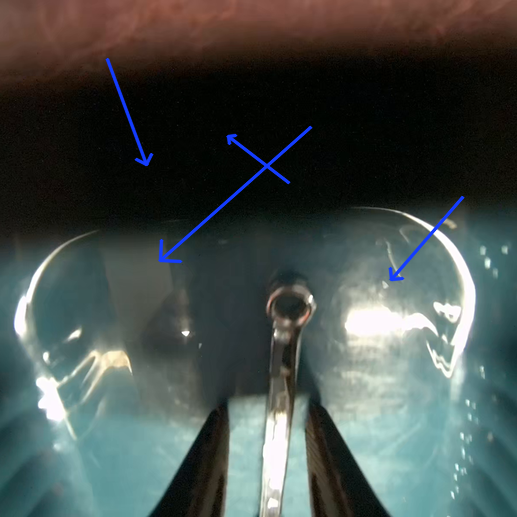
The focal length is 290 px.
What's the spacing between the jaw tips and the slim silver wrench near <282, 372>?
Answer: 2.0 centimetres
